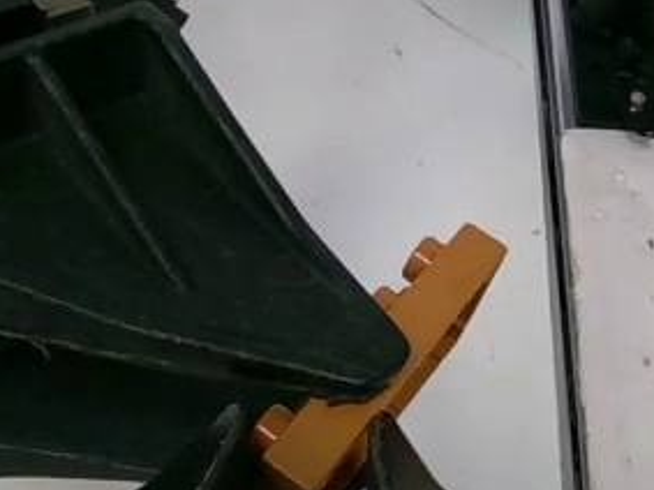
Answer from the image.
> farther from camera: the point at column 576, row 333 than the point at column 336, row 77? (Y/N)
N.
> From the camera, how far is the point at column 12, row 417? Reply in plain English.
Maybe 169 mm.
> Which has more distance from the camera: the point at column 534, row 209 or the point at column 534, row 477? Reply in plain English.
The point at column 534, row 209.
